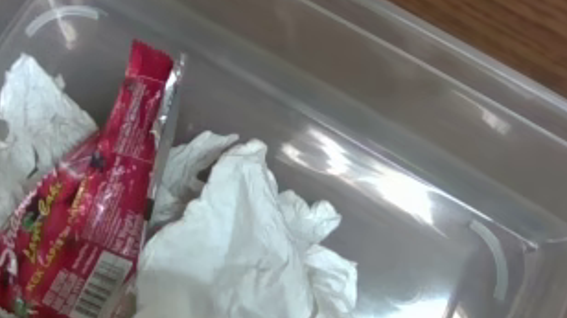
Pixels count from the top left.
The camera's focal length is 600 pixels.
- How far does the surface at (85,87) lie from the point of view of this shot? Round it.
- 0.30m
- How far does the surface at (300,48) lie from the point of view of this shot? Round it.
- 0.27m
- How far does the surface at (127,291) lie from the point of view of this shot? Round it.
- 0.25m
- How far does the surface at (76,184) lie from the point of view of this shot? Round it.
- 0.26m
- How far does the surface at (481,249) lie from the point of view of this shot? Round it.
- 0.31m
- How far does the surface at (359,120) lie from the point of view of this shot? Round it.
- 0.30m
